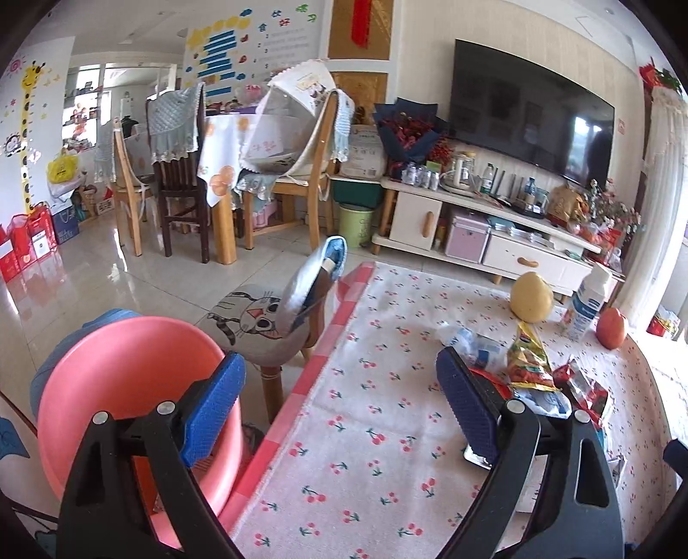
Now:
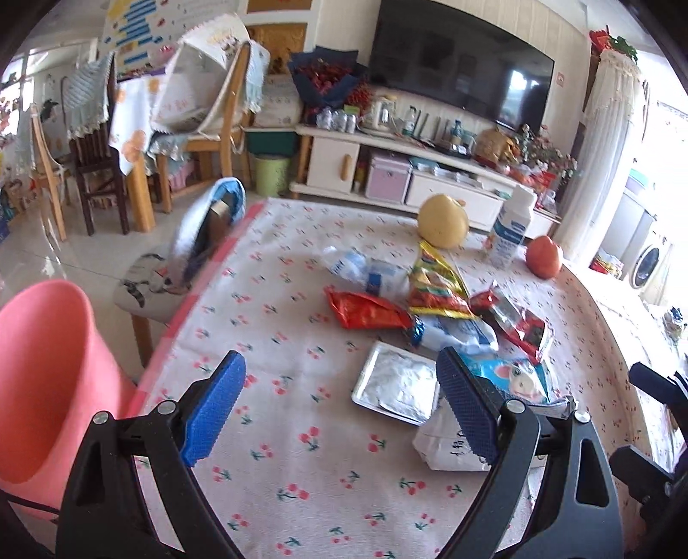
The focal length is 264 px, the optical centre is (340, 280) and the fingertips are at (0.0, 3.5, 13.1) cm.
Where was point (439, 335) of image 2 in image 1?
[531, 405]
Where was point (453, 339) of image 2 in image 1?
[540, 409]
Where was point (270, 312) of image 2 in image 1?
[395, 379]
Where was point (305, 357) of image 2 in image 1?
[426, 421]
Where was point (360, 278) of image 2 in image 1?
[471, 354]
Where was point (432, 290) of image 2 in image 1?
[529, 368]
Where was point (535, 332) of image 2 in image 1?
[600, 401]
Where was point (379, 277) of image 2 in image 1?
[487, 354]
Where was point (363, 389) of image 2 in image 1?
[473, 449]
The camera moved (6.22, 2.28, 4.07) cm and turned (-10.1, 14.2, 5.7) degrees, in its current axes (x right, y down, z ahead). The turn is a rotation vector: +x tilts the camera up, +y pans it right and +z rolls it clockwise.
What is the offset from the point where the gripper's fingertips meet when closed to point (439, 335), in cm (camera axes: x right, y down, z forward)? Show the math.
Match in image 1: (531, 405)
Lens distortion: too large to triangulate
Depth by eye ≈ 21.2 cm
Right of the camera ≈ 8.6 cm
Down from the camera ≈ 4.7 cm
Offset = (right, down, depth) - fingertips = (8.6, 4.7, 21.2) - (0.0, 3.5, 13.1) = (8.6, 1.2, 8.1) cm
Is that point where the fingertips would close? no
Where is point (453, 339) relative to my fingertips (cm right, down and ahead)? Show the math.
Match in image 1: (540, 409)
Lens distortion: too large to triangulate
Depth by eye ≈ 20.9 cm
Right of the camera ≈ 9.7 cm
Down from the camera ≈ 5.1 cm
Offset = (right, down, depth) - fingertips = (9.7, 5.1, 20.9) - (0.0, 3.5, 13.1) = (9.7, 1.6, 7.8) cm
Is that point where the fingertips would close? no
